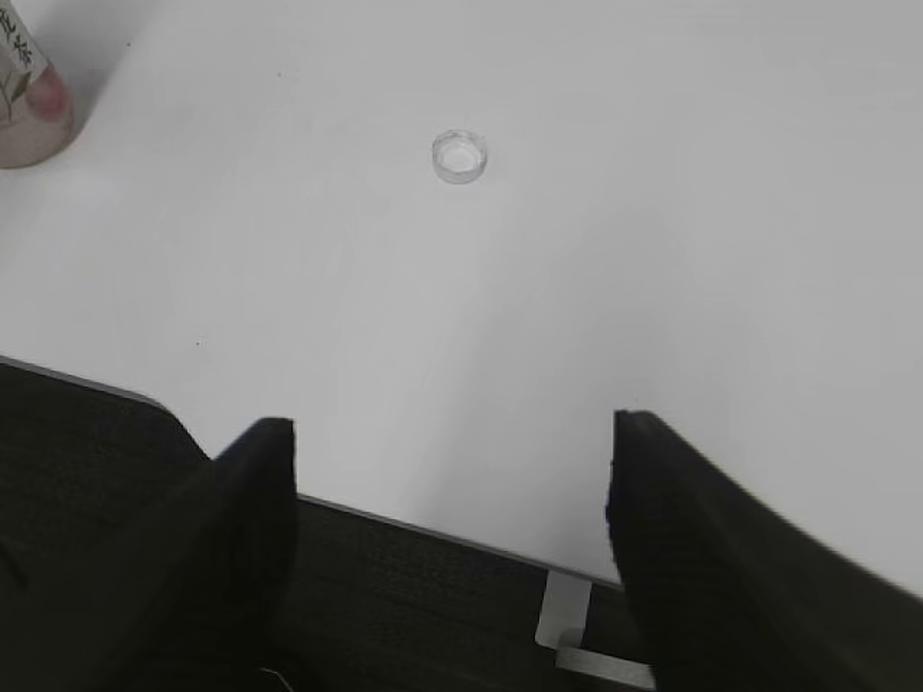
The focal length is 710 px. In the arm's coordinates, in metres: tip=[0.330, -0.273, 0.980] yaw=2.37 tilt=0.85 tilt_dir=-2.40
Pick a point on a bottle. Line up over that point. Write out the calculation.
Bottle: pixel (36, 107)
Where the gripper would land: (397, 620)
Error right in the image ≈ -0.204 m
Error up in the image ≈ 0.233 m
Image right, in the arm's axes = (cos(yaw), sin(yaw)) = (cos(2.37), sin(2.37)) = (-0.717, 0.697)
Image up, in the arm's axes = (-sin(yaw), cos(yaw)) = (-0.697, -0.717)
Move = error right × image right + error up × image up = -0.204 × (-0.717, 0.697) + 0.233 × (-0.697, -0.717) = (-0.016, -0.309) m
Goal = tip + move = (0.330, -0.273) + (-0.016, -0.309) = (0.314, -0.582) m
Distance to move = √((-0.016)² + (-0.309)²) = 0.309 m
Lined up to begin with (within 0.02 m)? 0.309 ≥ 0.02, so no
